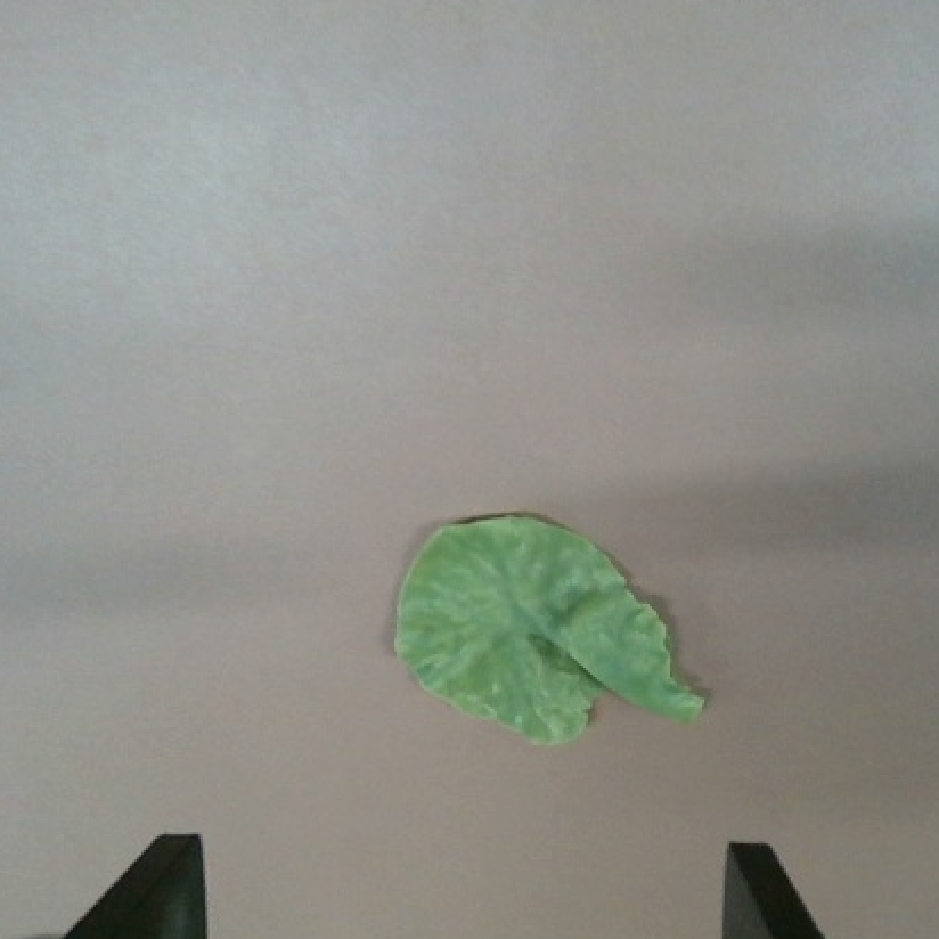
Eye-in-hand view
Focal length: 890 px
What move in the gripper's own frame would carry the fingertips to the leaf at pixel column 523, row 621? 1.0 cm to the right, 1.1 cm up, 23.2 cm forward.
